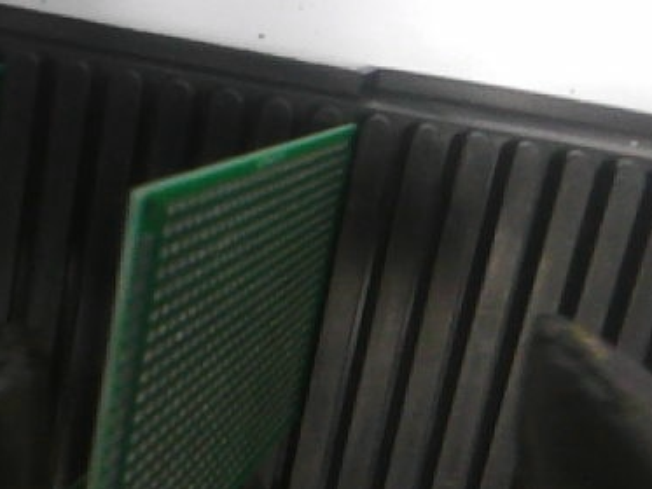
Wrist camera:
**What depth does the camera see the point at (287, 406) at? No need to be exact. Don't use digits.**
Sixteen centimetres

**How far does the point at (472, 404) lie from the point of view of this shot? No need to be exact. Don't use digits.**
Seventeen centimetres

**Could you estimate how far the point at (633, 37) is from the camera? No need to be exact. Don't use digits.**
Nineteen centimetres

